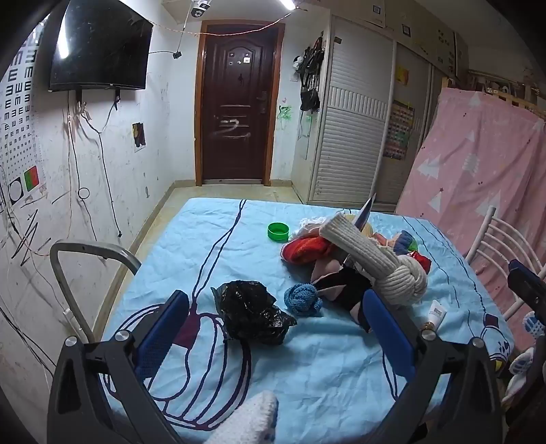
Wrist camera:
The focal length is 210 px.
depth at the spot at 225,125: 211.6 cm
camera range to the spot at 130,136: 110.8 cm
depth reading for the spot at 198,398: 11.9 cm
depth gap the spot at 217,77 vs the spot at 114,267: 79.4 cm
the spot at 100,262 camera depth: 83.8 cm
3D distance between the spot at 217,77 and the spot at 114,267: 210.3 cm
